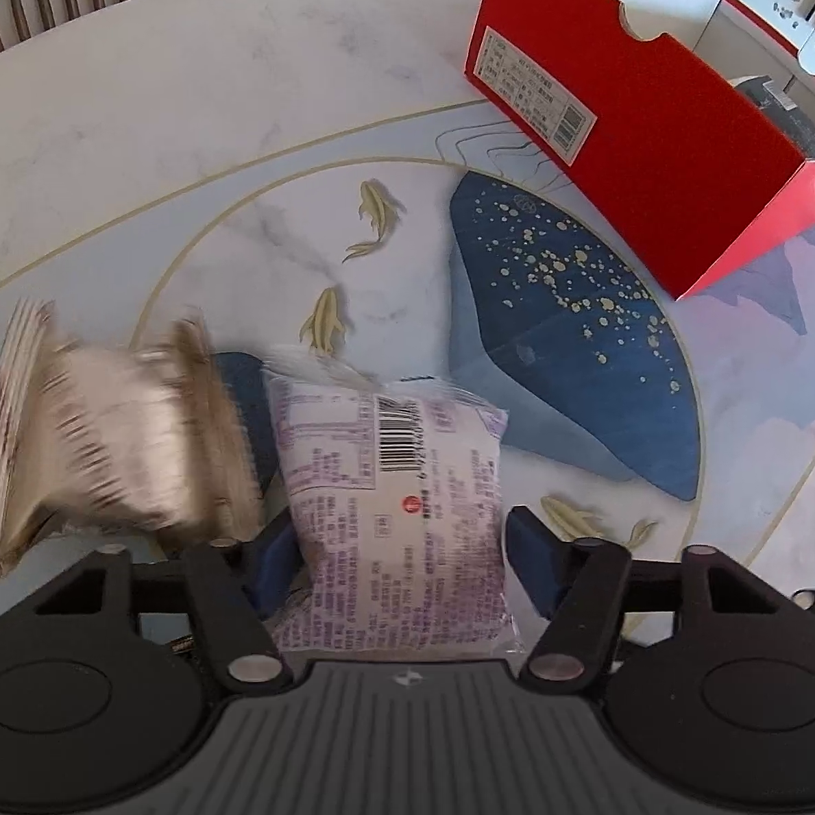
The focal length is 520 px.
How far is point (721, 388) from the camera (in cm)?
22.2
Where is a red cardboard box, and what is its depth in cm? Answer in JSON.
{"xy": [652, 151], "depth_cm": 20.3}
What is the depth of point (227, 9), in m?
0.303
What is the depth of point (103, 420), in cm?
12.7
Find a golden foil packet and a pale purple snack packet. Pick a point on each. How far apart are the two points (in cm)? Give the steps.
Golden foil packet: pixel (104, 439), depth ~ 12.5 cm
Pale purple snack packet: pixel (395, 493), depth ~ 13.0 cm
Difference in the image plane ~ 8.3 cm
Depth difference = 13.0 - 12.5 = 0.5 cm
Distance = sqrt(difference in the image plane**2 + depth difference**2) = sqrt(8.3**2 + 0.5**2) = 8.3 cm
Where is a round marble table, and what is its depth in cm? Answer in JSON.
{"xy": [138, 144], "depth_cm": 22.8}
